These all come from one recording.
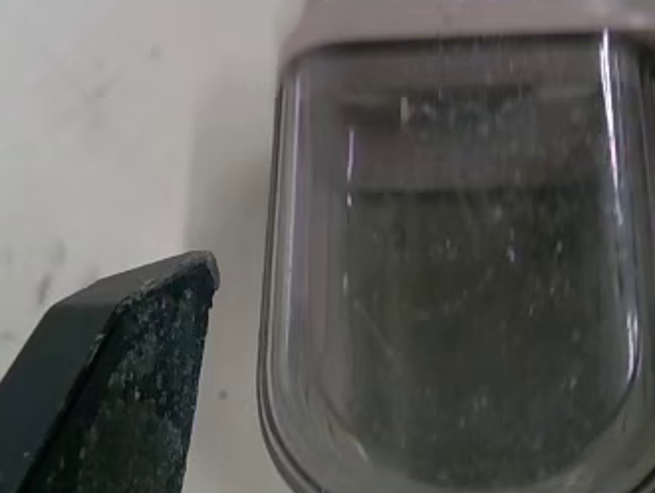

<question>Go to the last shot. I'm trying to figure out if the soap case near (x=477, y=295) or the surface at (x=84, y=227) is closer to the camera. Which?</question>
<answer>Between the soap case near (x=477, y=295) and the surface at (x=84, y=227), the one more in the foreground is the soap case near (x=477, y=295).</answer>
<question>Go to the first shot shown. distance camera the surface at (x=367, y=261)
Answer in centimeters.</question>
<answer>Looking through the camera, the surface at (x=367, y=261) is about 11.5 centimetres away.</answer>
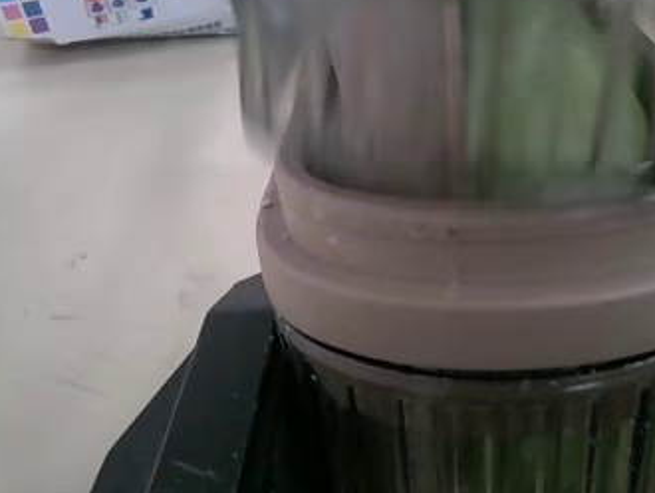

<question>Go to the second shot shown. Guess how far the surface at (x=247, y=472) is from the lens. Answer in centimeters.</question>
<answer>The range from the camera to the surface at (x=247, y=472) is 5.9 centimetres.</answer>
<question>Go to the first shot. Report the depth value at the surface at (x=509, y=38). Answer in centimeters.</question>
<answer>The surface at (x=509, y=38) is at a depth of 12.0 centimetres.</answer>
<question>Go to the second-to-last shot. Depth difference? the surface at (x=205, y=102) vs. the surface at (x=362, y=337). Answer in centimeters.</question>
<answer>Seen from the camera, the surface at (x=205, y=102) lies further off than the surface at (x=362, y=337) by about 6.5 centimetres.</answer>
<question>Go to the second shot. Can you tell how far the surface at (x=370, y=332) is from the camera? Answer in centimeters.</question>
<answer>The distance from the camera to the surface at (x=370, y=332) is 5.8 centimetres.</answer>
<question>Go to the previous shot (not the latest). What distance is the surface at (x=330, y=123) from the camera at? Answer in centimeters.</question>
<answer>Seen from the camera, the surface at (x=330, y=123) lies at a depth of 12.4 centimetres.</answer>
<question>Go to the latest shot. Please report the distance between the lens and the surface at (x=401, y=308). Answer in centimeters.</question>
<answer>The surface at (x=401, y=308) sits 5.6 centimetres from the camera.</answer>
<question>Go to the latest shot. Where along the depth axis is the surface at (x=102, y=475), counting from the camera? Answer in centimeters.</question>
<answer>The distance between the lens and the surface at (x=102, y=475) is 6.4 centimetres.</answer>
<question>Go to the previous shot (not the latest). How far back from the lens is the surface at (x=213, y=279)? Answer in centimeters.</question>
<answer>The surface at (x=213, y=279) has a depth from the camera of 11.6 centimetres.</answer>
